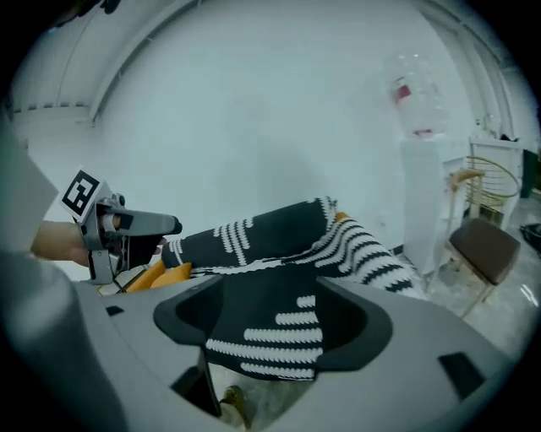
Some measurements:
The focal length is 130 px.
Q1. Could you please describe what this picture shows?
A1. A wide-angle view from a gripper shows a dark knitted fabric with white stripes in front of a plain wall, with another gripper device on the left and a chair on the right.

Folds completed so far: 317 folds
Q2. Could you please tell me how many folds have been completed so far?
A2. 317 folds

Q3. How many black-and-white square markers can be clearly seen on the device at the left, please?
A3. One such marker can be clearly seen.

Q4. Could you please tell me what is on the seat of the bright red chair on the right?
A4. The chair on the right actually has a brown seat, not a bright red one, and nothing is clearly visible on it.

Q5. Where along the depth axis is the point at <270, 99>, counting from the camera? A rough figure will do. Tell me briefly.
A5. In camera coordinates, the point at <270, 99> has a depth of 56 cm.

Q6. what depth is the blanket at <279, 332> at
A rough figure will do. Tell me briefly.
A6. The blanket at <279, 332> sits 37 cm from the camera.

